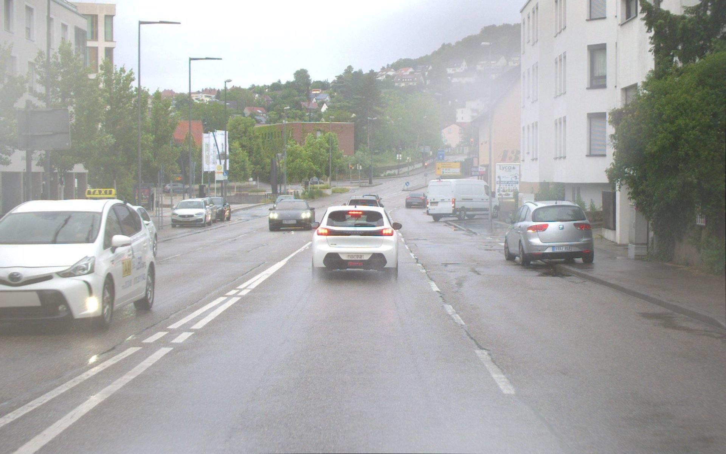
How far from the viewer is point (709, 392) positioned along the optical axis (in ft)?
35.7

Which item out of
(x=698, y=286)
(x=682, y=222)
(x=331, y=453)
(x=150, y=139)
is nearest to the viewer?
(x=331, y=453)

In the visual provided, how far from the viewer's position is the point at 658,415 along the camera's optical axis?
9.38 meters

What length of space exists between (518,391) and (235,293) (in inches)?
438

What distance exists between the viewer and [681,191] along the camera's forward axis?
25996 mm

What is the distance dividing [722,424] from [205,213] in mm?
58918

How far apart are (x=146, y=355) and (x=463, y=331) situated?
14.1ft

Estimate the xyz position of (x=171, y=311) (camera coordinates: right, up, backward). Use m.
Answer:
(-2.66, -1.24, -18.17)

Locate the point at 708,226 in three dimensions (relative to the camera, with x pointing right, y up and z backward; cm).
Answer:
(727, -9, -2706)

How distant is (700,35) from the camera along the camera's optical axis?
94.1 feet

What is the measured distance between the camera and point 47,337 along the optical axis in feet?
49.4

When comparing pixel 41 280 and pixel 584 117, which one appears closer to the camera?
pixel 41 280

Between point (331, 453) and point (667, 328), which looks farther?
point (667, 328)

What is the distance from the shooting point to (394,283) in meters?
24.3

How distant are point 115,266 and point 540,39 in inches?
2084

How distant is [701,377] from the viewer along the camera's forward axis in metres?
11.8

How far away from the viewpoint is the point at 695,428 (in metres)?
8.90

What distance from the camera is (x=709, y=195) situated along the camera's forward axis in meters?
25.5

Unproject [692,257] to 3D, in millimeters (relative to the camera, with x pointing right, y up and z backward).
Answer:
(7332, -777, -28649)

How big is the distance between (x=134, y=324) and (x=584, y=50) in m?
41.5

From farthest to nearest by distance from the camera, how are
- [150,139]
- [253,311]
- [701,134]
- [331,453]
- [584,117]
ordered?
[150,139] → [584,117] → [701,134] → [253,311] → [331,453]

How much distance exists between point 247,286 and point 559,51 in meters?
40.2

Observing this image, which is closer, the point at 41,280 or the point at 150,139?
the point at 41,280
